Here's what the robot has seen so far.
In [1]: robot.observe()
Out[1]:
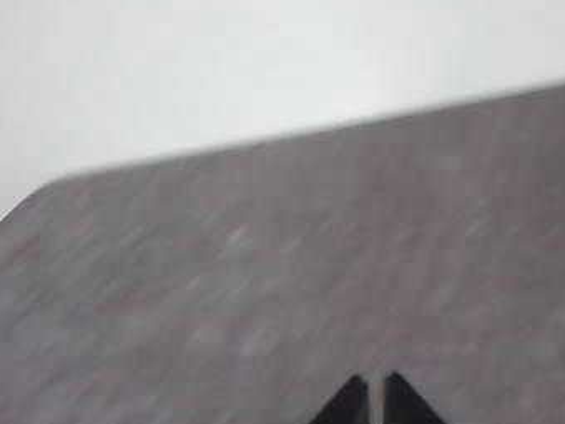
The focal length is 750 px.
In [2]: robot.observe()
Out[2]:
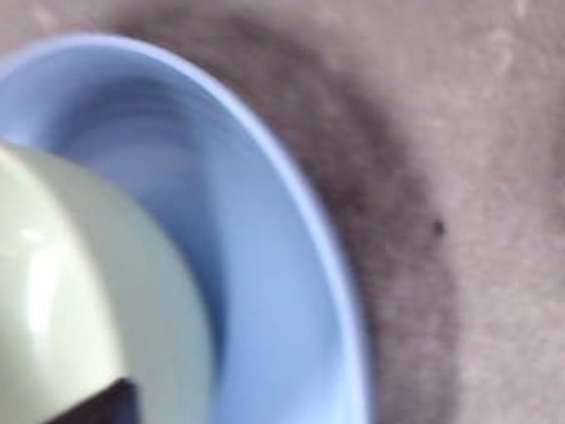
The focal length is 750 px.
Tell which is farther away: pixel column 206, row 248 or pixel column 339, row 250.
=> pixel column 206, row 248
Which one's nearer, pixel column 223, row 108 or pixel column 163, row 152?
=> pixel column 223, row 108
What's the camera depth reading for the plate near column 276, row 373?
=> 21.4 cm
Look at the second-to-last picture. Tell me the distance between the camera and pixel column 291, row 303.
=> 62.6 cm
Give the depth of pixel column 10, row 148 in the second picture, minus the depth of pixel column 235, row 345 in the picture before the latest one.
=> -42.1 cm
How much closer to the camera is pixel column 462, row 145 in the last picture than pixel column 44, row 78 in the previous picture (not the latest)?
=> 79.6 cm
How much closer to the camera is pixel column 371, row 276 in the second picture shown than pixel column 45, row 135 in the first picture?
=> 83.6 cm
